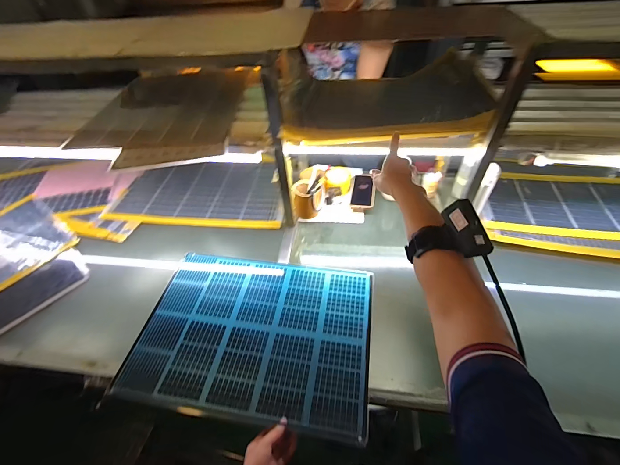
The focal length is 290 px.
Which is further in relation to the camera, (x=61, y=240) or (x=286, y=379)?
(x=61, y=240)

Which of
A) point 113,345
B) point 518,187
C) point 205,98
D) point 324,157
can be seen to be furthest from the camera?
point 324,157

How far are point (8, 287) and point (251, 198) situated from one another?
2.576 feet

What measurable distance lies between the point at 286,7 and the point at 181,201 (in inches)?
35.47

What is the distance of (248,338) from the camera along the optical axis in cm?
71.7

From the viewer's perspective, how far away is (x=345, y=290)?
78.7 cm

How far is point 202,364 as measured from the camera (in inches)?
27.24

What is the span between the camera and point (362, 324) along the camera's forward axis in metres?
0.72

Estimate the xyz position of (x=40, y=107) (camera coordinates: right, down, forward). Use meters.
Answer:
(-0.924, -0.430, 1.007)

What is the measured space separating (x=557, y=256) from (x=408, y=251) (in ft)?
3.08

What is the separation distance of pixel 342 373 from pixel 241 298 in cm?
32.2

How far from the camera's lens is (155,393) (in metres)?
0.65

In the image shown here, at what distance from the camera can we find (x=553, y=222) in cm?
94.9

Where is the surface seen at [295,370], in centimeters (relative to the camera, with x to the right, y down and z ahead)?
(-3.2, 30.9, 65.9)

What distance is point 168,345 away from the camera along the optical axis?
28.72 inches

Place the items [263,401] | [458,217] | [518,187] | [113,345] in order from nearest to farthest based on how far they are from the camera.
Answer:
[458,217] → [263,401] → [113,345] → [518,187]

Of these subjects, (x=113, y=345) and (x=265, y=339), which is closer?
(x=265, y=339)

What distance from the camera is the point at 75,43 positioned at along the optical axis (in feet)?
3.31

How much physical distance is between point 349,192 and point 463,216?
0.69 m

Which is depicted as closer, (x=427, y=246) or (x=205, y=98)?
(x=427, y=246)

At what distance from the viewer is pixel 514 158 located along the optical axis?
0.73 meters

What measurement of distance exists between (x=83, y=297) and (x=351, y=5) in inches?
51.93

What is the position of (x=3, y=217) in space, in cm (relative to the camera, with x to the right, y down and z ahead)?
(-115.4, -5.7, 110.5)
